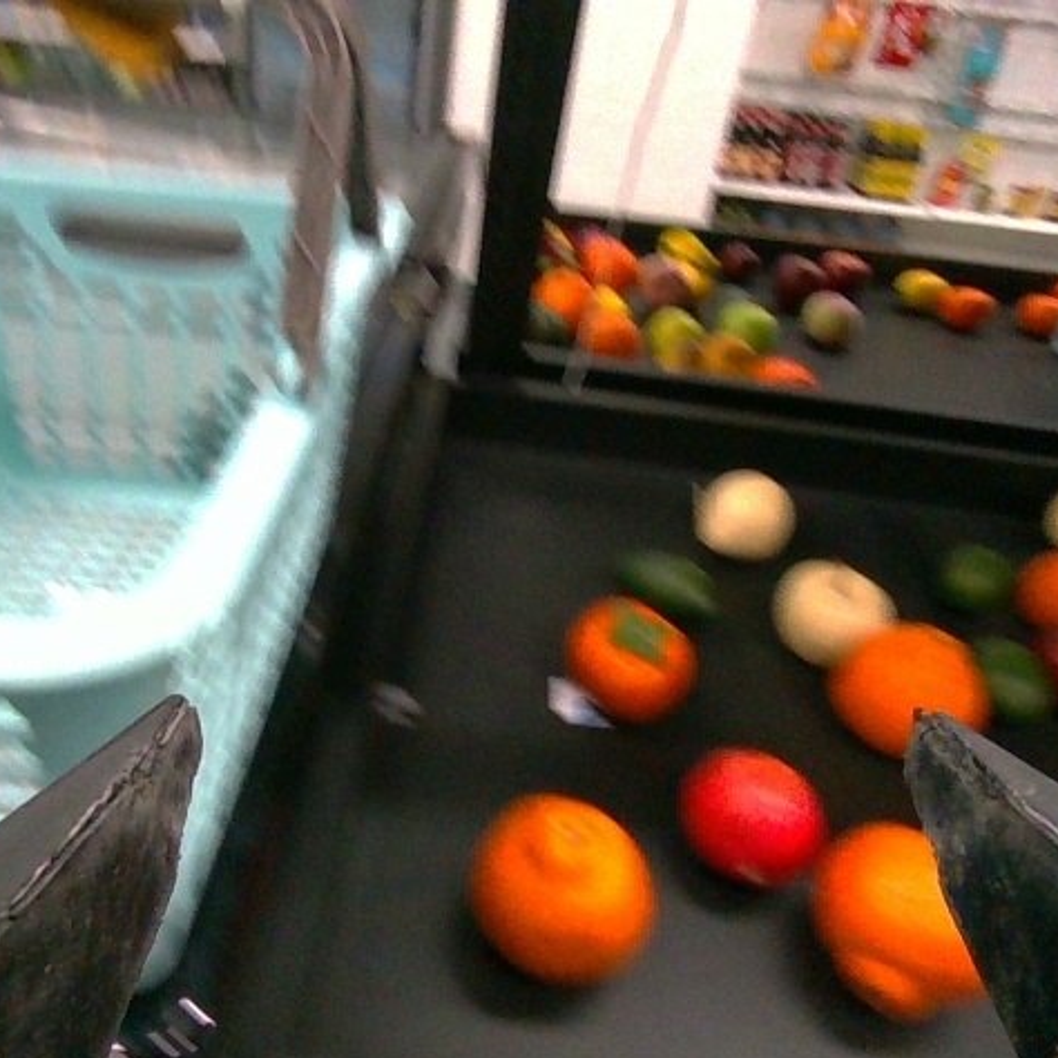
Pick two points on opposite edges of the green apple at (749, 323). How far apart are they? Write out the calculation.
Physical size: about 9.1 cm
Opposite edges: (723, 307), (776, 339)
Apparent size = sqrt((776 - 723)^2 + (339 - 307)^2) = 62 px
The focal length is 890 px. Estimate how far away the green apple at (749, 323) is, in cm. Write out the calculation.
Depth = focal length * physical size / apparent size = 890 * 9.1 / 62 = 130.6 cm
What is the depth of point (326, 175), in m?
0.262
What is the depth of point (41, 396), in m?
0.537
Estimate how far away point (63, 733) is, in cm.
21.1
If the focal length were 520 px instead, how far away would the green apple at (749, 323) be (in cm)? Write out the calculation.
Depth = focal length * physical size / apparent size = 520 * 9.1 / 62 = 76.3 cm
